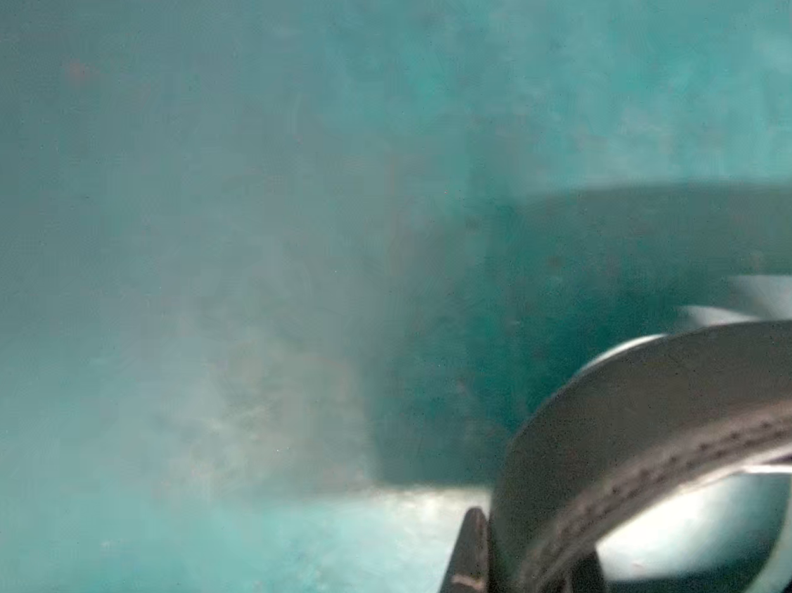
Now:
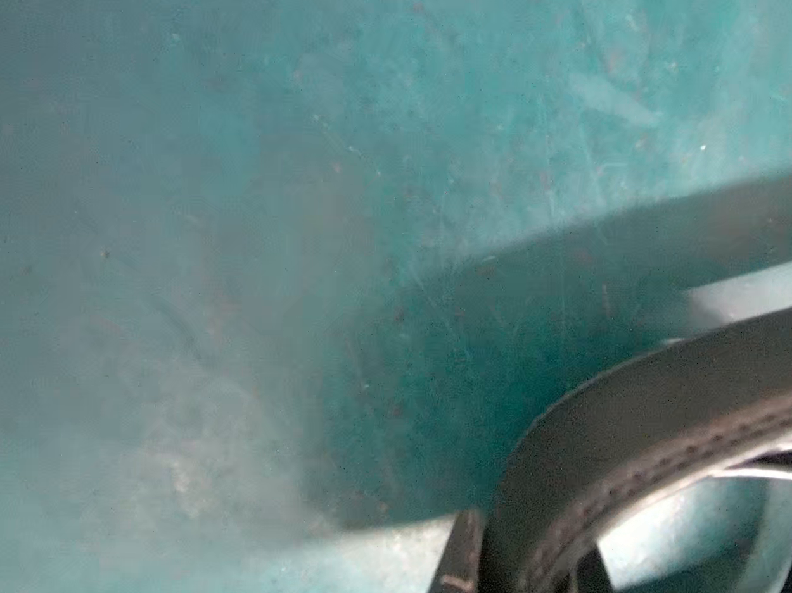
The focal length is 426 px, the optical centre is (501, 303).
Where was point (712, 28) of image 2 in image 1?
out of view
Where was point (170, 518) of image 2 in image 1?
[322, 426]
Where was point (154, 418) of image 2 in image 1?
[322, 330]
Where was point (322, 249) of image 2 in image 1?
[493, 185]
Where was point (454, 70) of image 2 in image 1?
[642, 21]
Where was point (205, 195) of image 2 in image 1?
[397, 124]
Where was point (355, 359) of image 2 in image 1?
[508, 297]
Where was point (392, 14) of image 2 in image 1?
out of view
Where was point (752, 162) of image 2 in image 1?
out of view
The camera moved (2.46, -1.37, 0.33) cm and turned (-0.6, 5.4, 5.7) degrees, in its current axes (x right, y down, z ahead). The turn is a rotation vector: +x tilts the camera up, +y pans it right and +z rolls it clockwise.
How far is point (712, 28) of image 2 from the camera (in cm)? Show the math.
In image 1: out of view, so can't triangulate
Depth by eye ≈ 9.2 cm
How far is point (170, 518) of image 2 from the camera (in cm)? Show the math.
In image 1: (322, 426)
Lens distortion: small, but non-square pixels can throw off triangulation
Depth by eye ≈ 9.6 cm
